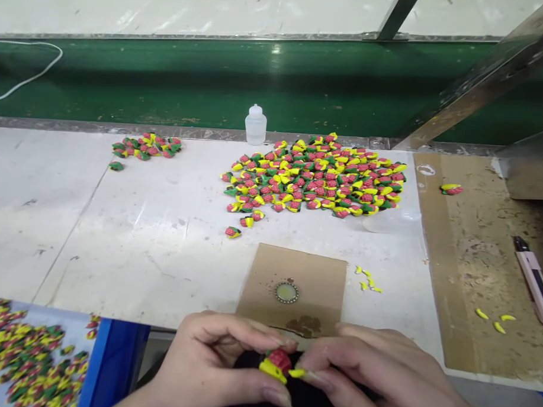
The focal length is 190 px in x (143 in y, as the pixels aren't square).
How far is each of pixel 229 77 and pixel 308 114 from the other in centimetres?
23.2

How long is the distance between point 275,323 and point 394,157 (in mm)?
389

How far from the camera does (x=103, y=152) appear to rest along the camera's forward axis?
328mm

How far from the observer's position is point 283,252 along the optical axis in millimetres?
274

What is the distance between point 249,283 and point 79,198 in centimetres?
35.8

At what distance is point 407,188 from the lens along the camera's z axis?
33.3 cm

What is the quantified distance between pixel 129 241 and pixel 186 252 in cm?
10.0

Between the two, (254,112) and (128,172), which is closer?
(254,112)

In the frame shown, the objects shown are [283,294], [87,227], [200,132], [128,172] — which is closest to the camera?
[283,294]

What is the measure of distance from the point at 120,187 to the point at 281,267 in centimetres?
33.0

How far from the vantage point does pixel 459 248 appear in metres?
0.302

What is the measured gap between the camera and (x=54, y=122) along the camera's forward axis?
35.0 cm

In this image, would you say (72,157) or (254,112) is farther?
(72,157)

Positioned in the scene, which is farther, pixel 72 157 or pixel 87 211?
pixel 72 157

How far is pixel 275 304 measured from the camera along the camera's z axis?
0.246 meters

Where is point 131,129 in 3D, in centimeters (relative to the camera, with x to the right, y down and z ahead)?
(-29.4, -20.4, 35.1)

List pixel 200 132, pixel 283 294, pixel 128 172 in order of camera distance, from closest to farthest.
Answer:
pixel 283 294 < pixel 128 172 < pixel 200 132

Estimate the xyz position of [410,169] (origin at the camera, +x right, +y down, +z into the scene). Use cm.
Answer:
(23.2, -7.7, 34.7)

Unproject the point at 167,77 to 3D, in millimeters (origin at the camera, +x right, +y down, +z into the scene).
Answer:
(-257, -411, 422)

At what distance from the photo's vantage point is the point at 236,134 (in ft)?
1.177

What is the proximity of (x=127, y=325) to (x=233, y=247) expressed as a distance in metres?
0.329

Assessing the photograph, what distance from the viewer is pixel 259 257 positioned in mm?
267

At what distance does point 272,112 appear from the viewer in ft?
1.288
